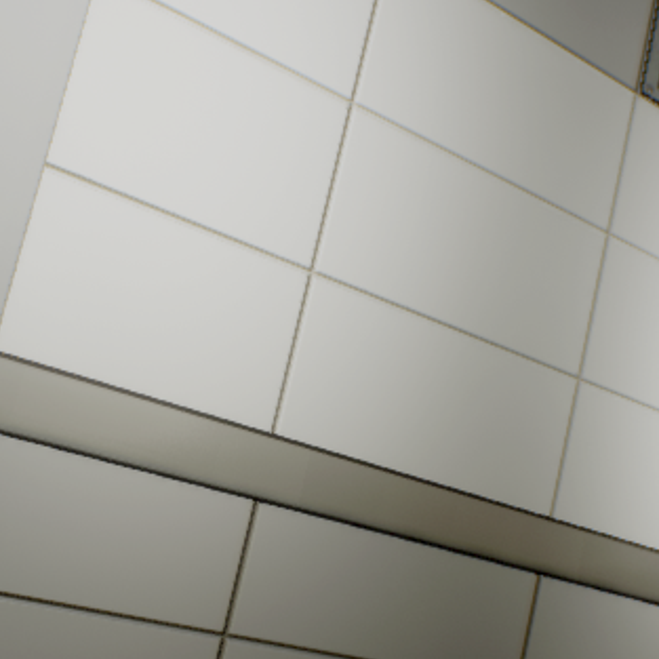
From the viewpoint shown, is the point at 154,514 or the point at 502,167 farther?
the point at 502,167

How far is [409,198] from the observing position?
212 cm

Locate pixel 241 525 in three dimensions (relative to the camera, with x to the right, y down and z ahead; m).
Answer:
(-0.23, 0.51, 1.69)

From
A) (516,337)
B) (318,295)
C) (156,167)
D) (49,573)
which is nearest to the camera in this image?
(49,573)

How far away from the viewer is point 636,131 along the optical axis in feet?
8.64

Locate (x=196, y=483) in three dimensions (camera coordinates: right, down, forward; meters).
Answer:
(-0.33, 0.38, 1.59)

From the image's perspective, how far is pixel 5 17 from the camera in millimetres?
1588

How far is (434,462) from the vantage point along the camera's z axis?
202 centimetres

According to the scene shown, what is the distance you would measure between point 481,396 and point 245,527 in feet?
2.81

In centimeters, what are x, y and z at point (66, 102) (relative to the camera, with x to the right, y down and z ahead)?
(-64, -53, 166)

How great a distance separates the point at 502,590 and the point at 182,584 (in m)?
1.03

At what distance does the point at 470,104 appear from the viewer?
2.29 m

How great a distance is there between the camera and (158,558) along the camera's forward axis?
1563 mm

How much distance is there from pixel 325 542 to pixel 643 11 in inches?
83.5

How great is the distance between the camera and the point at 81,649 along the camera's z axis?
1.43 metres

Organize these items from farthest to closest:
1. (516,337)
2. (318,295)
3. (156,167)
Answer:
(516,337) → (318,295) → (156,167)

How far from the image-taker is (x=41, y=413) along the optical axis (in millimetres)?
1441

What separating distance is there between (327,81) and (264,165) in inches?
12.7

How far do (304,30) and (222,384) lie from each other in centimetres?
100

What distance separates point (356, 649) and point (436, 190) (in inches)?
53.2

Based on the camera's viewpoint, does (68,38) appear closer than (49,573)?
No

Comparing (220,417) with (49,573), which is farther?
(220,417)

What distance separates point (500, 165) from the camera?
231 centimetres
